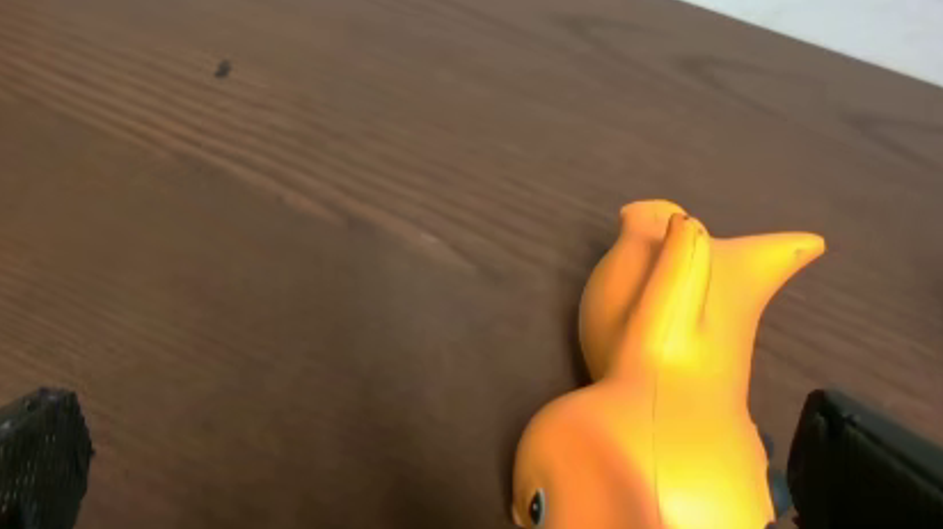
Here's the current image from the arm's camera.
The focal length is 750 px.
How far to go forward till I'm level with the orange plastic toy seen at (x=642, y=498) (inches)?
2.3
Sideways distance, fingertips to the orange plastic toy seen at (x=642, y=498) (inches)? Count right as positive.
+2.1
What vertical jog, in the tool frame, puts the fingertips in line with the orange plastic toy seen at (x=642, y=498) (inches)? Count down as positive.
+3.2
